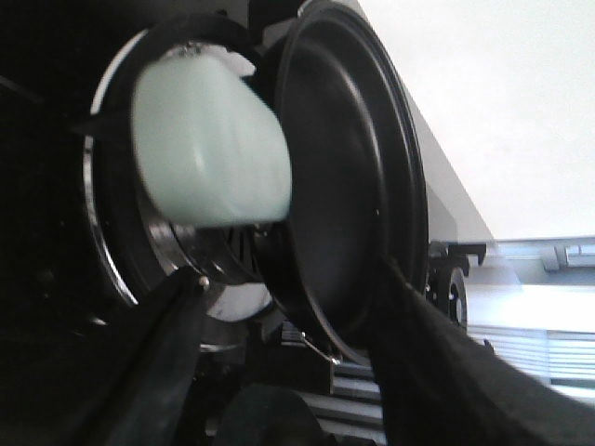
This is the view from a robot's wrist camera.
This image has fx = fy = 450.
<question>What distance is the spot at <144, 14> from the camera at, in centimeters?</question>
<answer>21.7</answer>
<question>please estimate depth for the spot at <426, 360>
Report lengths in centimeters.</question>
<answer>8.4</answer>
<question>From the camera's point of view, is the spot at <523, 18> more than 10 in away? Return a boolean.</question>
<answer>True</answer>
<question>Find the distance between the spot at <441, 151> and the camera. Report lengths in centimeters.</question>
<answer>76.0</answer>
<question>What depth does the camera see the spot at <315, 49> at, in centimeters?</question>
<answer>22.7</answer>
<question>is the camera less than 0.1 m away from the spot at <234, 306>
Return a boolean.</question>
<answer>False</answer>
